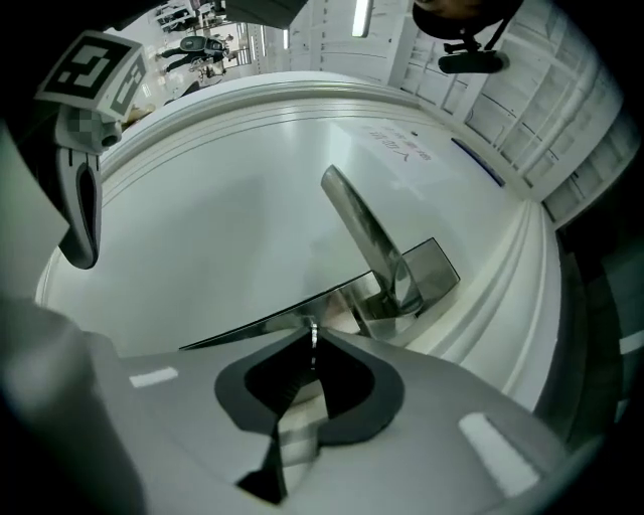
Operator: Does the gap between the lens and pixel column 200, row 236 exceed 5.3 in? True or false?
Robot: true
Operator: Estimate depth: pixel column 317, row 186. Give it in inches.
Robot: about 8.6 in
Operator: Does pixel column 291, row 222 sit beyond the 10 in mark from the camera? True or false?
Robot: false
